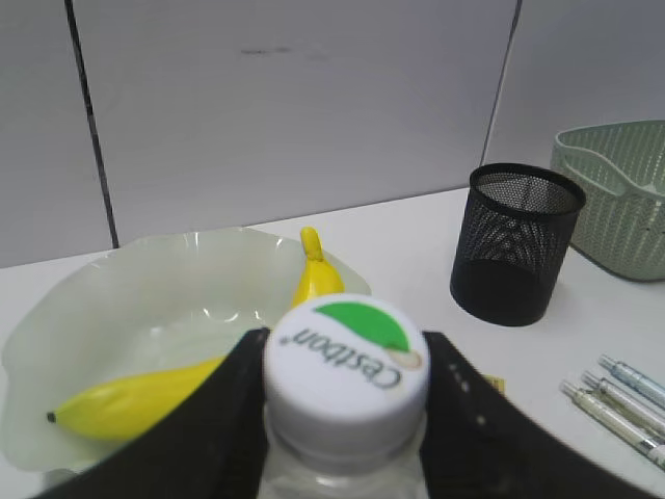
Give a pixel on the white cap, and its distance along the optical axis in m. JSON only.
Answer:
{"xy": [345, 359], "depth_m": 0.093}

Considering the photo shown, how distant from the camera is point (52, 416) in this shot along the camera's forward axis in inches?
10.40

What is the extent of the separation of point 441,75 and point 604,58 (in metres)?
0.219

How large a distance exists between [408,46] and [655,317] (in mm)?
309

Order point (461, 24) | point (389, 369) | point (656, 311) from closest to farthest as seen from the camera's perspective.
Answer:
point (389, 369)
point (656, 311)
point (461, 24)

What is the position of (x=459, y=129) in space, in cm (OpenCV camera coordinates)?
(13.6, -10.9, 54.8)

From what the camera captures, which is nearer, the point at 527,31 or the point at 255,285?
the point at 255,285

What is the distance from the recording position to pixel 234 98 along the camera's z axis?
1.399ft

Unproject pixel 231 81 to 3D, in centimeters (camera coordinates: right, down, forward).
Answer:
(-8.3, -12.2, 41.8)

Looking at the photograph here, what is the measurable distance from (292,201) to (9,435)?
0.311 metres

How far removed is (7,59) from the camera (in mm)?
351

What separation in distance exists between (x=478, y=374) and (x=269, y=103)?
1.249 feet

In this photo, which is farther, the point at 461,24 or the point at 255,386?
the point at 461,24

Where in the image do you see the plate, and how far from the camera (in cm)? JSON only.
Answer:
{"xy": [157, 292], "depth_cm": 36.8}

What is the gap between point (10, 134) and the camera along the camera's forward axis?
377mm

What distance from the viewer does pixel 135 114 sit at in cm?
40.2

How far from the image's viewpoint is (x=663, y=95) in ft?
2.156

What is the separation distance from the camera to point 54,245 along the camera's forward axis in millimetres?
434

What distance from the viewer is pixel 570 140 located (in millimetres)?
521
